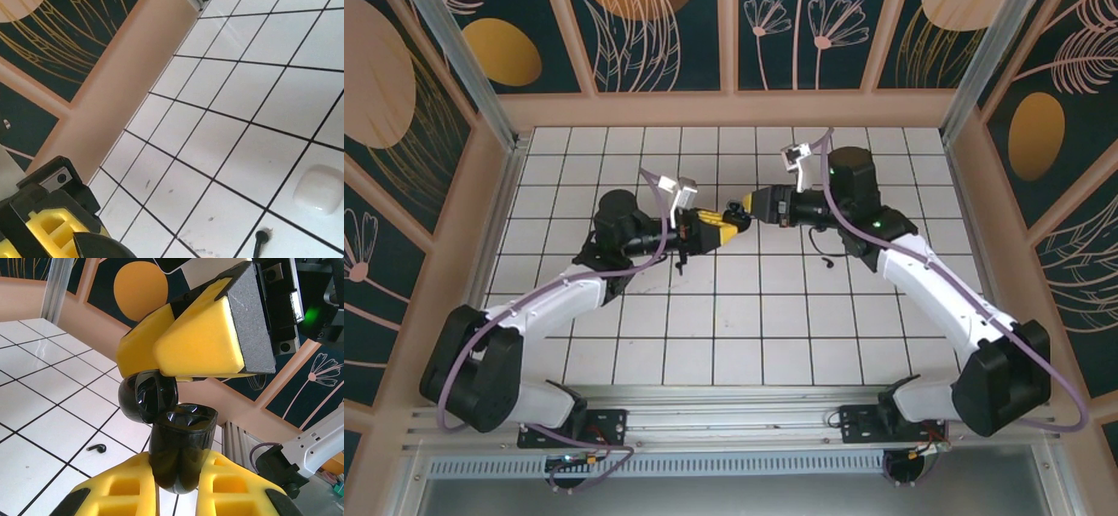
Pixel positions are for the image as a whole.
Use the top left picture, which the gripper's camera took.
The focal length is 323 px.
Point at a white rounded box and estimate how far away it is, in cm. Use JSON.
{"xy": [320, 190], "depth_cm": 35.4}
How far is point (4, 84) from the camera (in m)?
0.66
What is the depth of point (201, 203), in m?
0.47
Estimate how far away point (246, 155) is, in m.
0.45
